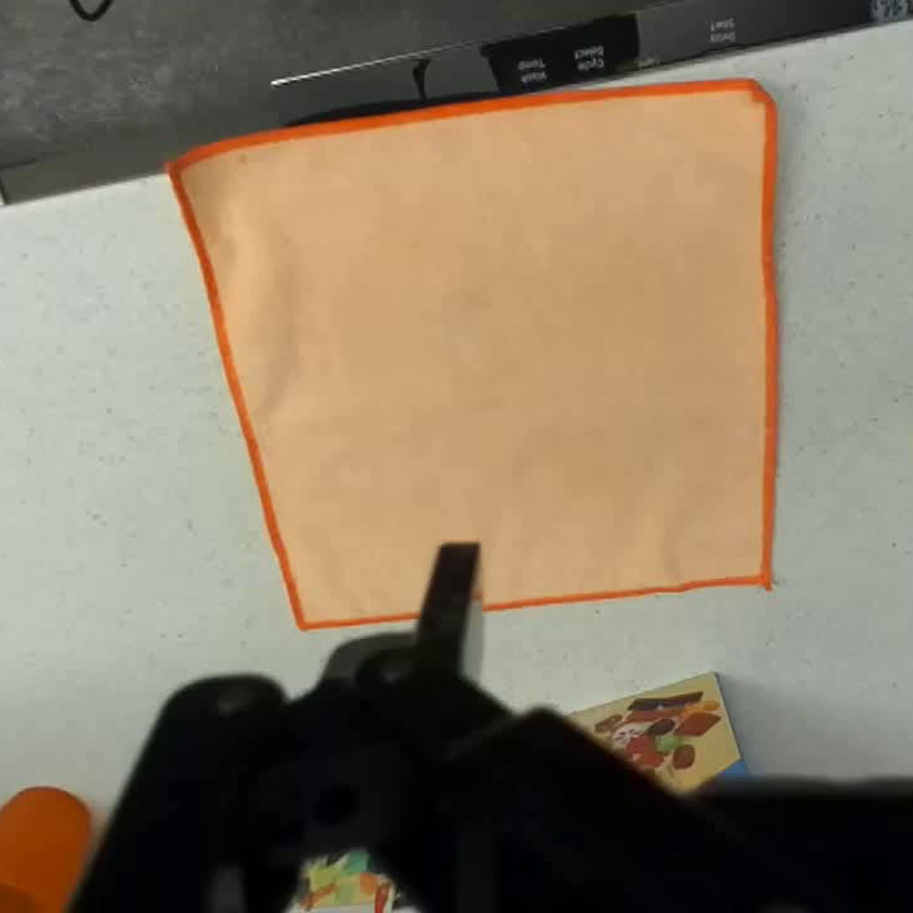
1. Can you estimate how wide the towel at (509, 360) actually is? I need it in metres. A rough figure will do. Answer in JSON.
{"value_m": 0.28}
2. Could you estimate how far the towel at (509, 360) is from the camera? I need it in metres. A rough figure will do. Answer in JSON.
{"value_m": 0.48}
